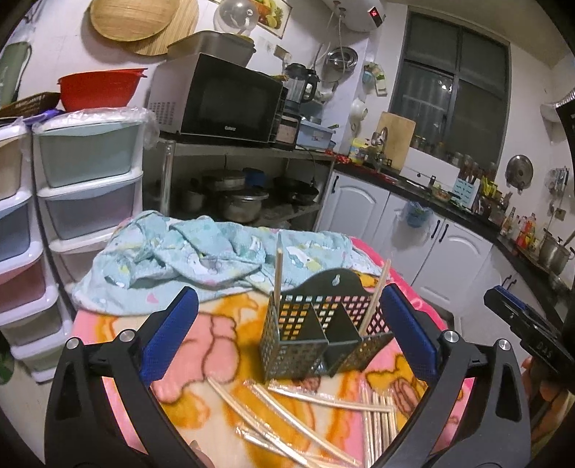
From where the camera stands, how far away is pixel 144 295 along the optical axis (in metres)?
0.330

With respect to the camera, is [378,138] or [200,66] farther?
[378,138]

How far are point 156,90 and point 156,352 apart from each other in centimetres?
87.7

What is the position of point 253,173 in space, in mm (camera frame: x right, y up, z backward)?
(-176, 309, -1123)

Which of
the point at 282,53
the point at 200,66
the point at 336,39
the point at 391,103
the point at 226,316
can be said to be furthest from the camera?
the point at 391,103

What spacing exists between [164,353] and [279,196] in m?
1.410

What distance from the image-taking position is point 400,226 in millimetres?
1331

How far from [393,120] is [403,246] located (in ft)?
3.609

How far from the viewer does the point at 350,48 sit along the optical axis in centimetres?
127.4

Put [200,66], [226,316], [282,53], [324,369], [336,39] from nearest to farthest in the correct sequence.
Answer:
[324,369] → [226,316] → [200,66] → [282,53] → [336,39]

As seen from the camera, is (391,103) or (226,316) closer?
(226,316)

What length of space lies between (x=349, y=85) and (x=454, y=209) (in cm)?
123.9

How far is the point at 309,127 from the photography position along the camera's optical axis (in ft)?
3.769

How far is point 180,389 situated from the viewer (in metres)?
0.218

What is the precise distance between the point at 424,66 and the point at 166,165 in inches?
91.39

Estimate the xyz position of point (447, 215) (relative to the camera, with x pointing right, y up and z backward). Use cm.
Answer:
(99.7, 11.2, -113.7)

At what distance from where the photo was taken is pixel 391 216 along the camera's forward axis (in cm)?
134.8

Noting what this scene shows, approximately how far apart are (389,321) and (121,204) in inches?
27.53

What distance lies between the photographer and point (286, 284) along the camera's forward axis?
446mm

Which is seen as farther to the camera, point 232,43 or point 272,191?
point 272,191

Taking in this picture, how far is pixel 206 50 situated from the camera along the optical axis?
474 mm

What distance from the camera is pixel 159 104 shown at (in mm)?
580

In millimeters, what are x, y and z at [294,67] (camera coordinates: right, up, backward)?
(32, 786, -852)
